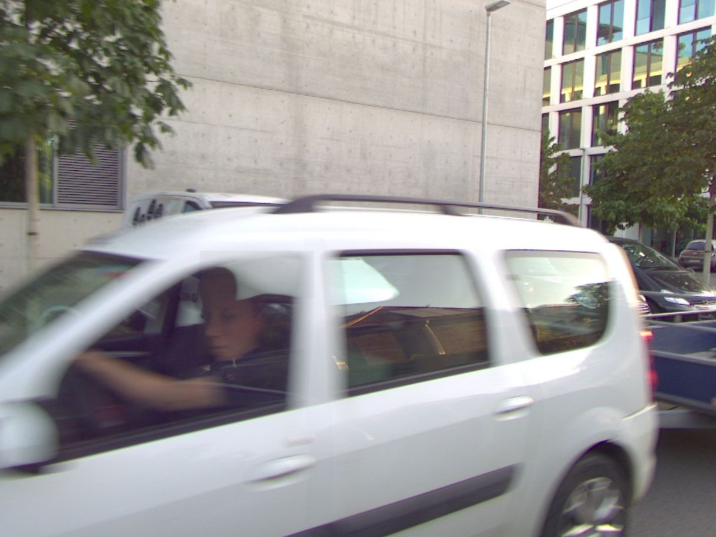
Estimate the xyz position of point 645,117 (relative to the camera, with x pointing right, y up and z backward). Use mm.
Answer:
(6251, 3197, -13424)

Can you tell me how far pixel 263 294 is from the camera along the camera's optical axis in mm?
1783

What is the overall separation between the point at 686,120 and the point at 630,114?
1.56 meters

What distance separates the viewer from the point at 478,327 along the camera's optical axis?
3043 mm

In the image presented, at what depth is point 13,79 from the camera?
166 inches

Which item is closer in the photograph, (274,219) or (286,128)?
(274,219)

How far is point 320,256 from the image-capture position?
2025 millimetres

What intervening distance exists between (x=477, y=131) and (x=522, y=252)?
14.4 metres

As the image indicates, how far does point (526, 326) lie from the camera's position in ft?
9.29

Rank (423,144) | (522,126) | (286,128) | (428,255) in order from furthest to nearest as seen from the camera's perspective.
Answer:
(522,126) > (423,144) > (286,128) > (428,255)

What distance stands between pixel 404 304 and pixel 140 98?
205 inches

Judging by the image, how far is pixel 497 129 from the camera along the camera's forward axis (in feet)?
55.1

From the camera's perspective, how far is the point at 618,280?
324cm

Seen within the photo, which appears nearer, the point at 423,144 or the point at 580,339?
the point at 580,339

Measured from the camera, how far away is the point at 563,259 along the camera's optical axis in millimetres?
2647

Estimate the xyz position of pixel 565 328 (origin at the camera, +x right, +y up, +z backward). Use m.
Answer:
(0.89, -0.25, -2.65)

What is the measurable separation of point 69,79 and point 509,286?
3436 mm

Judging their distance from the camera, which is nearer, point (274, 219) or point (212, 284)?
point (212, 284)

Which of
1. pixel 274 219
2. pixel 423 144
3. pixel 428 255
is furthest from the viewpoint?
pixel 423 144

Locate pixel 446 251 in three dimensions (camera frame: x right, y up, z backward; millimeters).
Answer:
(347, 67, -2353)

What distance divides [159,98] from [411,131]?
9.87 metres

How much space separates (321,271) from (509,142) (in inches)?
635

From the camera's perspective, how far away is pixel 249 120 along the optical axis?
1238 cm
